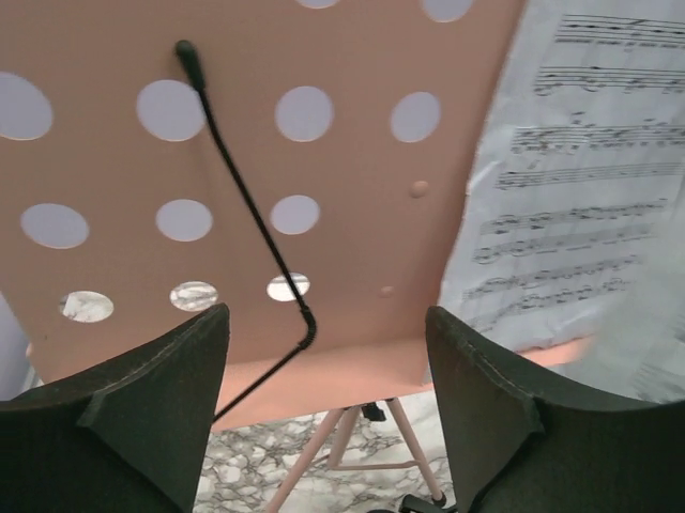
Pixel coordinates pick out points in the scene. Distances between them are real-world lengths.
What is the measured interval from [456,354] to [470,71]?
0.346ft

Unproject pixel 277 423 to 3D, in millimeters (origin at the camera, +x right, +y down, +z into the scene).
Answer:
(-105, 250, 645)

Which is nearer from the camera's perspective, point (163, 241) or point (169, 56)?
point (169, 56)

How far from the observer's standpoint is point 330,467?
23.32 inches

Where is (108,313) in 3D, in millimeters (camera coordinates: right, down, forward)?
(-103, 23, 180)

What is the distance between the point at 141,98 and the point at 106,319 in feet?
0.334

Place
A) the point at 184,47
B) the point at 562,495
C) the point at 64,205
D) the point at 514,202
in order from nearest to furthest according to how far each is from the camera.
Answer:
1. the point at 562,495
2. the point at 184,47
3. the point at 64,205
4. the point at 514,202

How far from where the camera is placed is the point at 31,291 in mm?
161

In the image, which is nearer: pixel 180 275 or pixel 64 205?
pixel 64 205

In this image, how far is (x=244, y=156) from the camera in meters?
0.151

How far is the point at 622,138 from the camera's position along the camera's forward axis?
19.7 centimetres

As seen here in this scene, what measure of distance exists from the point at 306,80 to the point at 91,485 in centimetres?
12.4

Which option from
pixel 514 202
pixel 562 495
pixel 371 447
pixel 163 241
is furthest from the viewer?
pixel 371 447

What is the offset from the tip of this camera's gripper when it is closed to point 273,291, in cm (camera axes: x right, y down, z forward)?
(-2.8, -0.5, 5.2)

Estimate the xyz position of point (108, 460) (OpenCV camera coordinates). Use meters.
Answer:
(-0.042, 0.035, 0.074)

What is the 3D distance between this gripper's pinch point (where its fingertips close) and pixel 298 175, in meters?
0.055

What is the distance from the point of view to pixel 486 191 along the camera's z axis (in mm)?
188

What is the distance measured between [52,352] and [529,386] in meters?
0.198

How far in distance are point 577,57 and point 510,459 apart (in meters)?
0.155

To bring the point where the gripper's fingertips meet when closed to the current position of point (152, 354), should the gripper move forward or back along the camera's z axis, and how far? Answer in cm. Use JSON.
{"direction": "back", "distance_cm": 5.1}

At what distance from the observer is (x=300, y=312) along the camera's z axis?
21.5cm

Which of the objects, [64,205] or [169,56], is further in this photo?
[64,205]

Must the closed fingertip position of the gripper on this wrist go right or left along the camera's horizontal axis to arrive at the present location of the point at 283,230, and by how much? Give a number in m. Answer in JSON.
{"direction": "left", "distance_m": 0.020}

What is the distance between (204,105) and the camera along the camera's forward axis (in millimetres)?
133

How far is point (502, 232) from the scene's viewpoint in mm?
209

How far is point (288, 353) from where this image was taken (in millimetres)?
236

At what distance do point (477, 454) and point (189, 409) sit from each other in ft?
0.241
